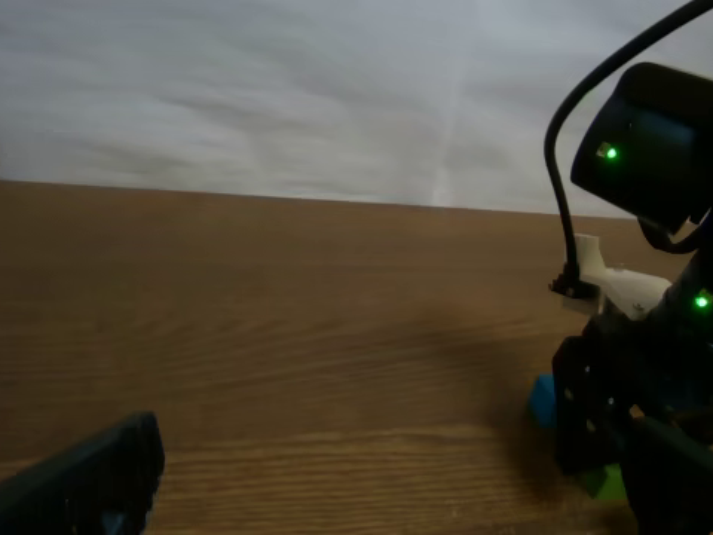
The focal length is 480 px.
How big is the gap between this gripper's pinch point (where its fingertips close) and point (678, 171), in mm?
186

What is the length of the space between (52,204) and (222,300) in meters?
0.25

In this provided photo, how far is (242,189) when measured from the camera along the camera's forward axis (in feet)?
2.04

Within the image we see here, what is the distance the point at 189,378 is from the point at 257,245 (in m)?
0.20

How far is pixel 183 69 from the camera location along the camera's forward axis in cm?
53.9

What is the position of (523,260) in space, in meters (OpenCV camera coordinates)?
(0.203, -0.008, 0.570)

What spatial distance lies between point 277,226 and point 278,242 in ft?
0.14

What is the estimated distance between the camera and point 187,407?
12.59 inches

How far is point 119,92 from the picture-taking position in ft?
1.77

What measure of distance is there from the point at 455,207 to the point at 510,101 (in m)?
0.16

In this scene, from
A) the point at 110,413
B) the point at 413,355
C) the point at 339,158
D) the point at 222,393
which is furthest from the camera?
the point at 339,158

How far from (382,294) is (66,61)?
1.340ft

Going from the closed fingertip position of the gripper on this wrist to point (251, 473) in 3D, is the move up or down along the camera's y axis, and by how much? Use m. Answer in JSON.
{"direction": "down", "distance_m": 0.084}

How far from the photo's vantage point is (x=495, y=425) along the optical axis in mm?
338

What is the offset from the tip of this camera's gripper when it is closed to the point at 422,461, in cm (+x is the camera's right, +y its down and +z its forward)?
(3.6, 8.8, 20.9)

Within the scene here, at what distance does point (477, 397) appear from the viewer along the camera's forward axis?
1.186ft

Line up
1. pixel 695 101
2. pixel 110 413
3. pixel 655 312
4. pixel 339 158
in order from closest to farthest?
1. pixel 695 101
2. pixel 655 312
3. pixel 110 413
4. pixel 339 158

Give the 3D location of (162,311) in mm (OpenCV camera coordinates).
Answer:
(-157, 36, 403)

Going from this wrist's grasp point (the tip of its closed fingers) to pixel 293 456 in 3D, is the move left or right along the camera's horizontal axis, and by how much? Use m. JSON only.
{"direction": "left", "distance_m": 0.044}

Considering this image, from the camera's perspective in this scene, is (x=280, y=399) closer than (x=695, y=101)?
No

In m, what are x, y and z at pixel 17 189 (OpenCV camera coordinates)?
(-0.372, -0.086, 0.550)

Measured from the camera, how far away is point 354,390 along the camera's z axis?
0.35m

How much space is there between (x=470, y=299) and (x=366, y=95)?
28.1cm

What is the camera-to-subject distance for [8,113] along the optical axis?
1.745 ft

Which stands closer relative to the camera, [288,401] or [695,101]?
[695,101]

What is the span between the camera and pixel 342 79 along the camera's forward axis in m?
0.57

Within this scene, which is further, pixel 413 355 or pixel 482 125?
pixel 482 125
